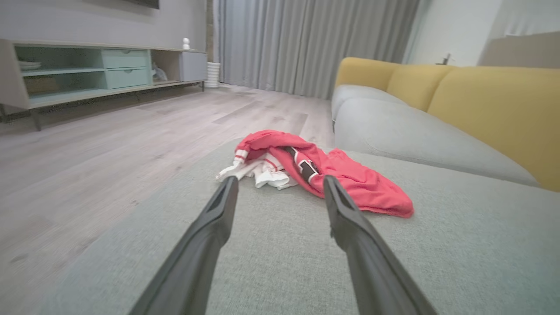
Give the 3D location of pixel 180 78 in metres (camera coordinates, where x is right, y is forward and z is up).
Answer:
(-1.148, 2.405, 1.009)

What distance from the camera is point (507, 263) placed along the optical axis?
22.6cm

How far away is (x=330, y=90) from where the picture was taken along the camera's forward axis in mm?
3605

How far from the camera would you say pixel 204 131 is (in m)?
1.587

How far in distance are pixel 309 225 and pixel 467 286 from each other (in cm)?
16.5

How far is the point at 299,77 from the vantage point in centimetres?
360.9

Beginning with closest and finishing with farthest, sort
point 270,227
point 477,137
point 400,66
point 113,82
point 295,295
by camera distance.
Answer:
point 295,295 → point 270,227 → point 477,137 → point 113,82 → point 400,66

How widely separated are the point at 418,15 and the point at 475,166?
3.330 metres

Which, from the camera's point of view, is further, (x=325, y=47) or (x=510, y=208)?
(x=325, y=47)

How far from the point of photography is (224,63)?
3731 mm

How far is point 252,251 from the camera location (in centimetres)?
22.0

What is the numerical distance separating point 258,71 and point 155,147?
9.547ft

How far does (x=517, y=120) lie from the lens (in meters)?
0.775

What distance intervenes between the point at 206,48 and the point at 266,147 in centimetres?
343.1

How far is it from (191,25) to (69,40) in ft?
5.485

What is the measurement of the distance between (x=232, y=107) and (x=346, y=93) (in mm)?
1190

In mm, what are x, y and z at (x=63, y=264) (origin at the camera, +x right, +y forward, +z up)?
(-604, 556, -268)

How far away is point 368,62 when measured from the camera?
8.512 feet

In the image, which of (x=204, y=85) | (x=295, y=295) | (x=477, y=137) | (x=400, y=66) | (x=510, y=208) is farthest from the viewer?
(x=204, y=85)

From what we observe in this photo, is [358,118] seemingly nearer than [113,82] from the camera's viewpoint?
Yes

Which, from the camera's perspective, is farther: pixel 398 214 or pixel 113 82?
pixel 113 82

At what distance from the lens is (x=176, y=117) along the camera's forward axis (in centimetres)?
178.1

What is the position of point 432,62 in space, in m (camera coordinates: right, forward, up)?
(1.613, 2.214, 1.118)
